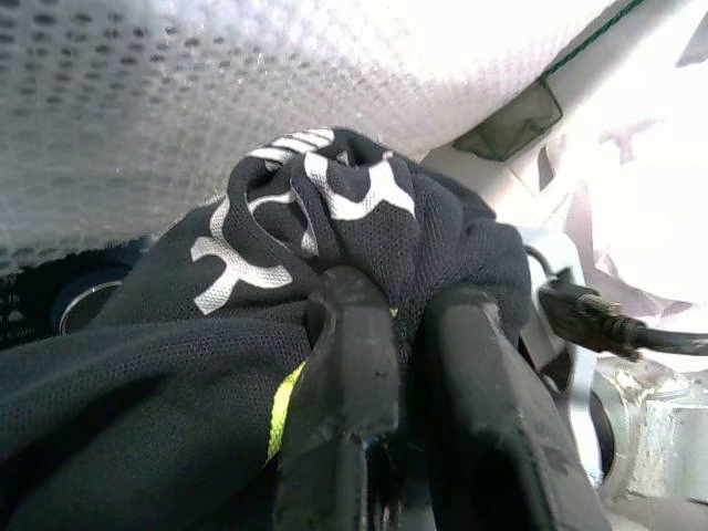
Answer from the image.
What's the depth of point 634,392 in this frame (inches)? A rough figure will do. About 7 inches.
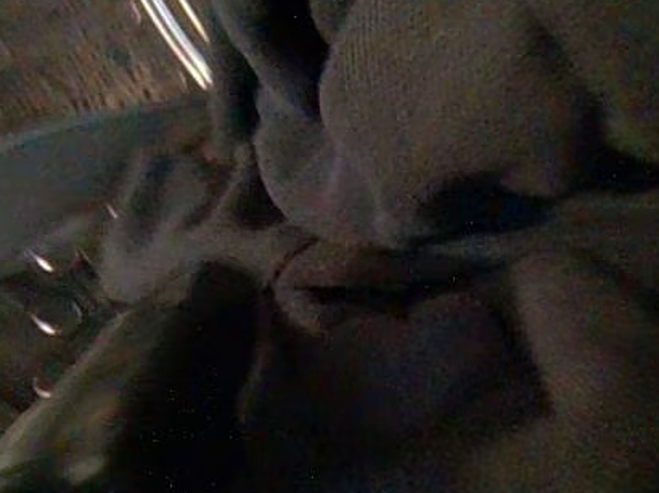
What's the depth of point 510,273 in this frame (inches)? A rough figure will do. About 4 inches.
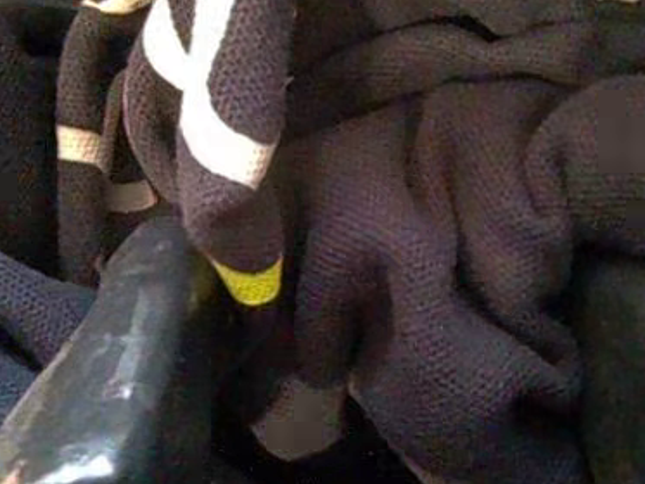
What's the depth of point 78,313 in this frame (inches)? A rough figure will do. About 3 inches.
